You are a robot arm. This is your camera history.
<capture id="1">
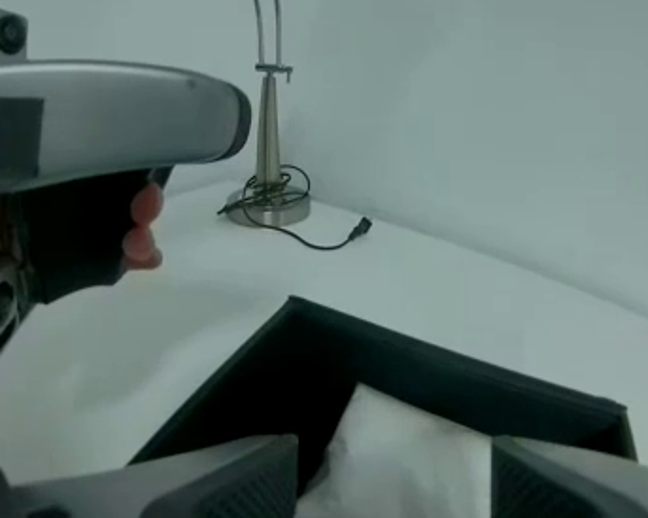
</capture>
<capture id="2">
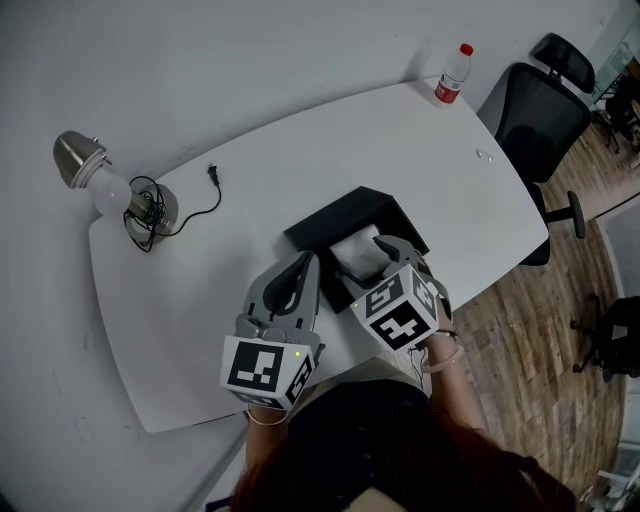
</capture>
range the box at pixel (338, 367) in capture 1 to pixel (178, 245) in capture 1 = 363 mm.
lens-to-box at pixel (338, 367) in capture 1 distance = 158 mm.
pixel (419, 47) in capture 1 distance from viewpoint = 393 mm.
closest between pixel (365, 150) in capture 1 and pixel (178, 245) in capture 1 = Pixel (178, 245) in capture 1.
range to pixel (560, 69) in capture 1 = 278 mm.
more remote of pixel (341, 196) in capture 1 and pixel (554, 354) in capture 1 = Pixel (341, 196) in capture 1.
